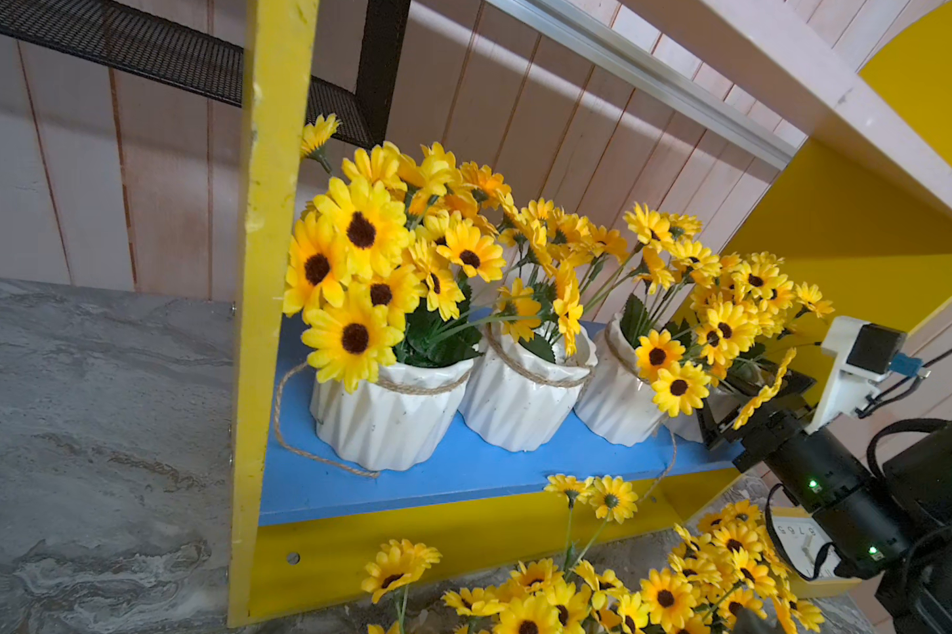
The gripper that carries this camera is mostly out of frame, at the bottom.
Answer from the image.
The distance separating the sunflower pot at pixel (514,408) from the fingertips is 0.213 m.
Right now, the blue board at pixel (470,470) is 0.214 m from the gripper tips.
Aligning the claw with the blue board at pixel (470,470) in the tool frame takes 0.027 m left and 0.102 m down.
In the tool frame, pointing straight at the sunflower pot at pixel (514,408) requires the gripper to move down.
